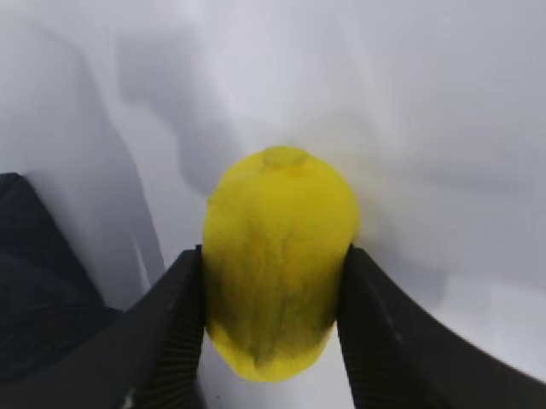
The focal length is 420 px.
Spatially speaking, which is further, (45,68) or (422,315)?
(45,68)

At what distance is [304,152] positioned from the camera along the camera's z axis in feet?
0.37

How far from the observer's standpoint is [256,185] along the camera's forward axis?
101 millimetres

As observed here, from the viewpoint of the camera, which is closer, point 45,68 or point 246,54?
point 246,54

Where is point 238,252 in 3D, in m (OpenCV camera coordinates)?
(-0.009, 0.015, 0.101)

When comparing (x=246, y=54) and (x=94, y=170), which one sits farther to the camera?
(x=94, y=170)

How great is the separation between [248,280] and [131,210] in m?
0.12

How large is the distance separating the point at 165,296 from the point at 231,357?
32 mm

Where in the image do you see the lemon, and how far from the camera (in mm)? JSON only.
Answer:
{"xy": [276, 230], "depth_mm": 97}

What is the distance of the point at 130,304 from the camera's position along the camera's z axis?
0.21 metres

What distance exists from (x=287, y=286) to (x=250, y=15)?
91mm

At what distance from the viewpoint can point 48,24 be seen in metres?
0.21

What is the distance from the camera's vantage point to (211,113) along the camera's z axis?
0.517ft

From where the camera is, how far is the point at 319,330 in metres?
0.11

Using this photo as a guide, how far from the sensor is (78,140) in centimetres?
21.5

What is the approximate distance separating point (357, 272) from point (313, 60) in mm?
66

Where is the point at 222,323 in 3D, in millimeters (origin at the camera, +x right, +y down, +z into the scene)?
(-14, 35, 108)

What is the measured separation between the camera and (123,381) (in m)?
0.06
